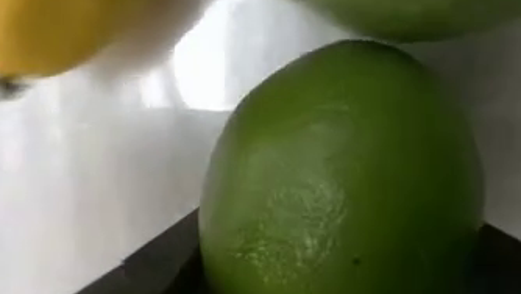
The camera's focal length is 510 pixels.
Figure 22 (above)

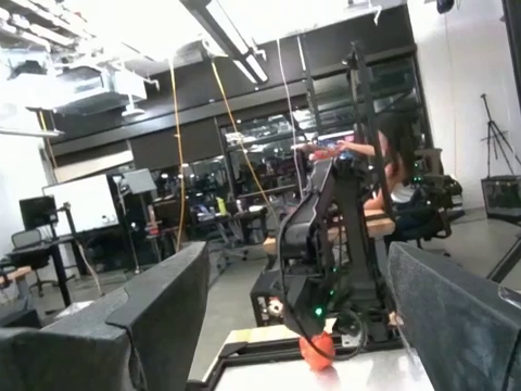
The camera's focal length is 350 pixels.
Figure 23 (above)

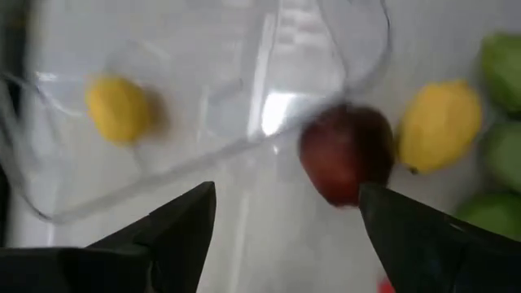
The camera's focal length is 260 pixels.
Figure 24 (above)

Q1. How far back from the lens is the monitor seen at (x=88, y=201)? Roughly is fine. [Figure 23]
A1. 476 cm

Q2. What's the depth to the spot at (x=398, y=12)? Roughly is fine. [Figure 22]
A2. 8 cm

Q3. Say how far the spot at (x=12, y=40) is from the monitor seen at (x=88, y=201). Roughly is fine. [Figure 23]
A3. 213 cm

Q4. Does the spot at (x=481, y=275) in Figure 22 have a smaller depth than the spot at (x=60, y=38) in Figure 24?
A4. Yes

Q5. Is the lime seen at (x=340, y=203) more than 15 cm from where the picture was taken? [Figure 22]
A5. No

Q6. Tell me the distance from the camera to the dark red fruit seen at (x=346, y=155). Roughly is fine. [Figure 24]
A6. 17 cm

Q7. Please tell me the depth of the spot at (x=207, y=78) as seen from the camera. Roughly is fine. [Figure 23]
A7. 483 cm

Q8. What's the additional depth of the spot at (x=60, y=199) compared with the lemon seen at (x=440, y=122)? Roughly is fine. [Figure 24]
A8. 13 cm

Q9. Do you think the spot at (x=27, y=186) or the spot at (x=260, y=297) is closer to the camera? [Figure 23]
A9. The spot at (x=260, y=297)

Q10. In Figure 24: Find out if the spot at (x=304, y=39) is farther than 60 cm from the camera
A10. No

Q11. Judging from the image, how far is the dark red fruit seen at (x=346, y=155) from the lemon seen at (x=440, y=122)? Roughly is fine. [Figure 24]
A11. 7 cm

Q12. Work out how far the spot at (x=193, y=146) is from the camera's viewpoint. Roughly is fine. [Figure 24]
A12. 27 cm

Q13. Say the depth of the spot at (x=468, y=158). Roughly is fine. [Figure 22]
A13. 8 cm

